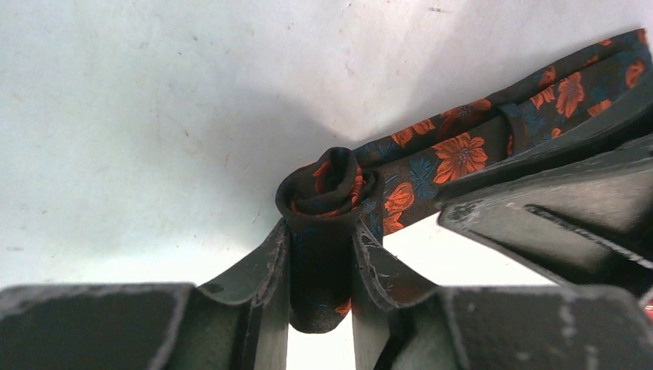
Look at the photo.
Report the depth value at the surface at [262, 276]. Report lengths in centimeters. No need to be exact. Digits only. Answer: 8
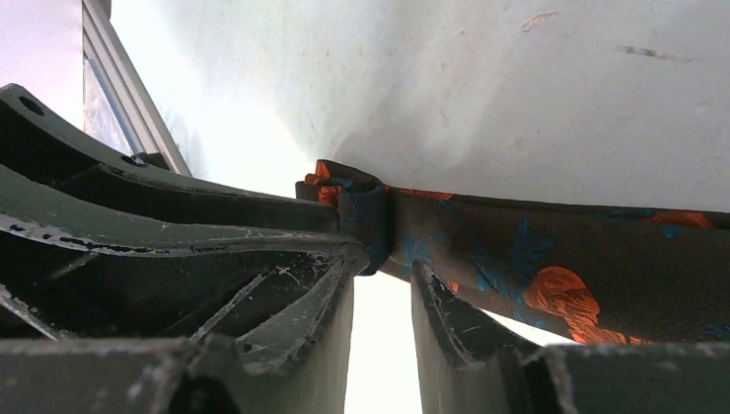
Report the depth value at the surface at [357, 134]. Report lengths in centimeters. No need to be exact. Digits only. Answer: 19
